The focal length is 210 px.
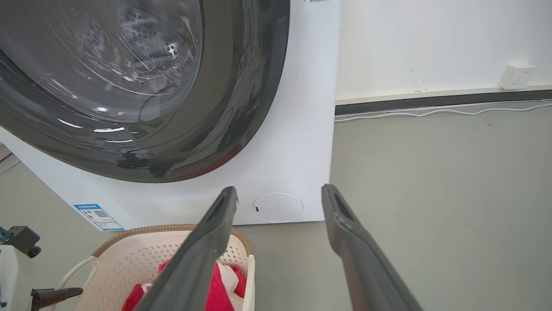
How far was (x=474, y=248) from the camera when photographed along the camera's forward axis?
0.440 metres

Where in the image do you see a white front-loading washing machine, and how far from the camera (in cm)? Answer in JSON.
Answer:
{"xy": [280, 130], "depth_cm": 34.3}

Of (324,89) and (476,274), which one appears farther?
(476,274)

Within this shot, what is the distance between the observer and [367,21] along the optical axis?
0.713m

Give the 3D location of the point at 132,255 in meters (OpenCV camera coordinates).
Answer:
(-0.300, 0.171, 0.432)

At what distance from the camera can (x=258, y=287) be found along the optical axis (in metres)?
0.439

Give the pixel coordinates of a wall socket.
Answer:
[516, 74]

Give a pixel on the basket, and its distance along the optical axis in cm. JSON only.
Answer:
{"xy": [130, 259], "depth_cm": 43.3}

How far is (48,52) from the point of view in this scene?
284 mm

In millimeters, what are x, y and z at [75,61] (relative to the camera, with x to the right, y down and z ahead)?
(-297, -165, 296)

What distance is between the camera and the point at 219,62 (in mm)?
247

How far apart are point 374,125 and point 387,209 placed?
0.444 metres

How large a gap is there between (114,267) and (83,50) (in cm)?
39.1

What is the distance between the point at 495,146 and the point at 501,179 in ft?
0.598

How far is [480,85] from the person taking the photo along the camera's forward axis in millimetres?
853

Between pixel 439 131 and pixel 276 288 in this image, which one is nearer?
pixel 276 288

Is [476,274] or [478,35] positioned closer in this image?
[476,274]

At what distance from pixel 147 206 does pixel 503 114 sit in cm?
131.4

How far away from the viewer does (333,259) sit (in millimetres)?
463

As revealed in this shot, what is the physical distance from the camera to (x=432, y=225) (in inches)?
19.53
